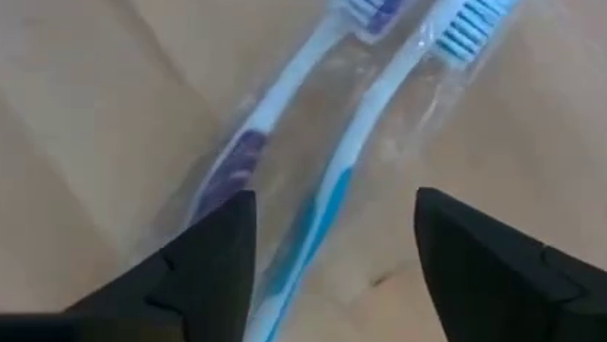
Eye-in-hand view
**Question:** How far does the surface at (588, 218) lie from the point of view of this shot? In cm, please.
**Answer:** Along the camera's viewing axis, the surface at (588, 218) is 12.5 centimeters out.

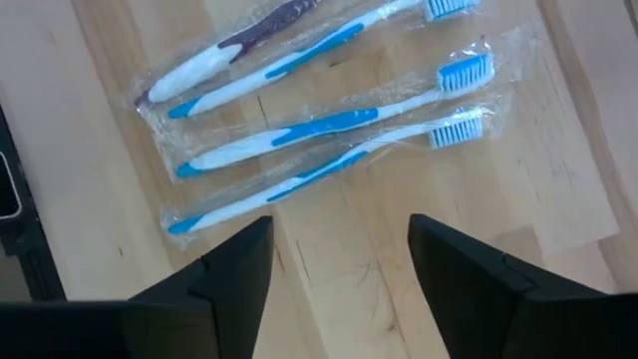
**Question:** How far does the surface at (165, 37) lie from the point of view of this shot? In cm, please.
**Answer:** Along the camera's viewing axis, the surface at (165, 37) is 18.7 centimeters out.

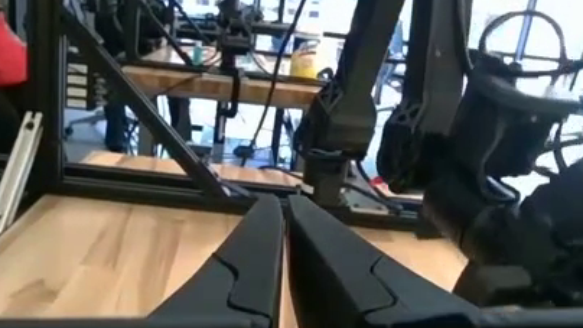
**Question:** How far does the surface at (484, 172) lie from the point of view of this shot? In cm, please.
**Answer:** Along the camera's viewing axis, the surface at (484, 172) is 34.1 centimeters out.

